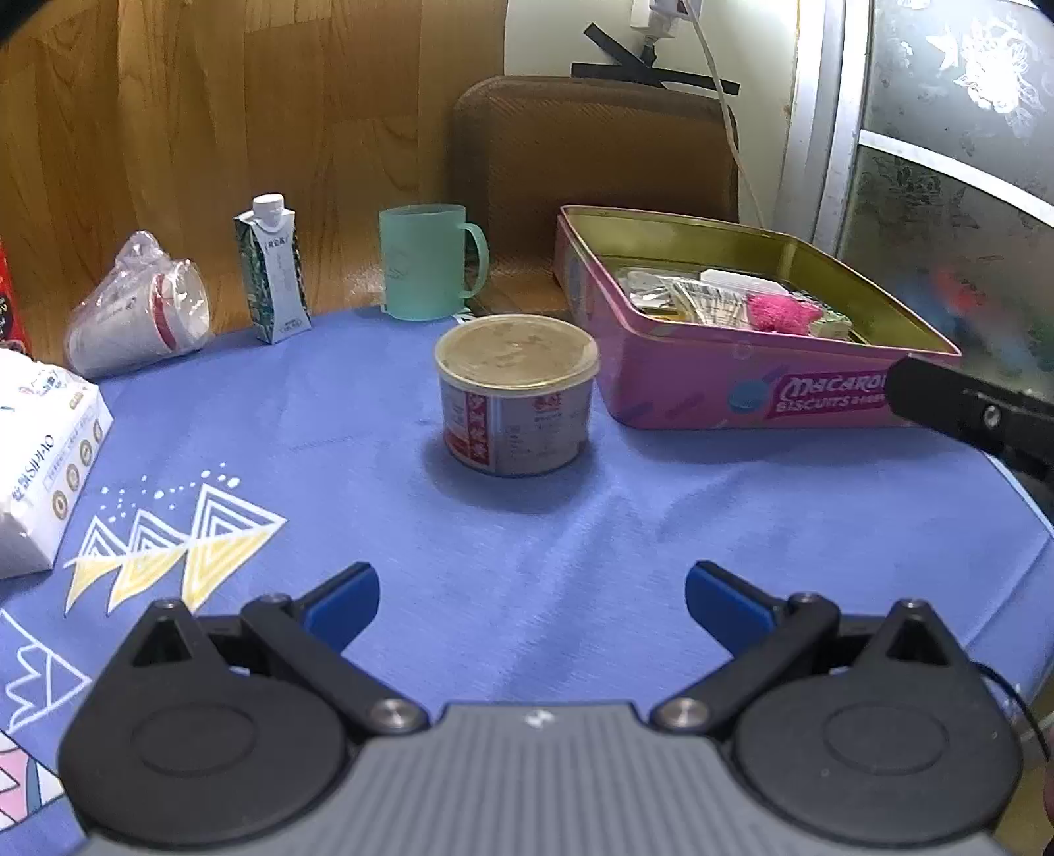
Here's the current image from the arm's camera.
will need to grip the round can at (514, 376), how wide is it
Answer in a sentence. The width of the round can at (514, 376) is 7.2 cm.
